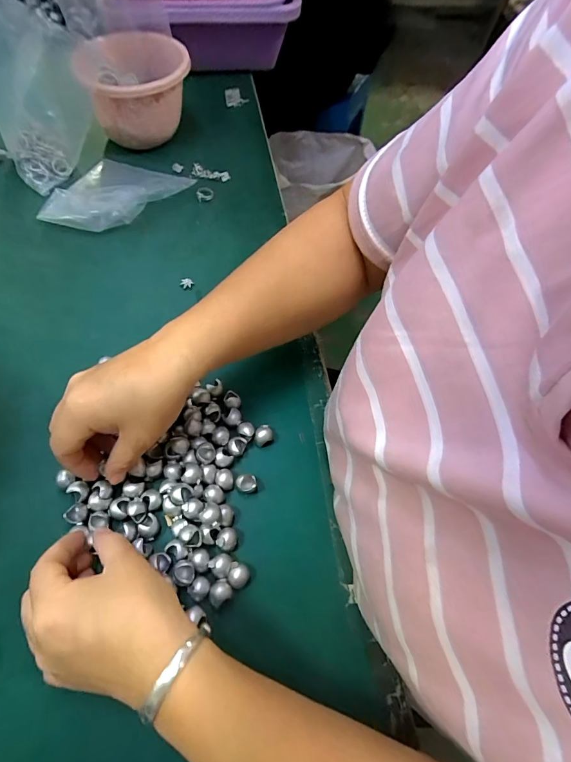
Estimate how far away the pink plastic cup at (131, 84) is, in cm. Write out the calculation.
Endpoints: (134, 31), (134, 151)
Physical size ≈ 15.7 cm
Size in the image = 151 - 31 = 120 px
Focal length ≈ 380 px
Depth = focal length · physical size / size in the image = 380 · 15.7 / 120 = 49.7 cm
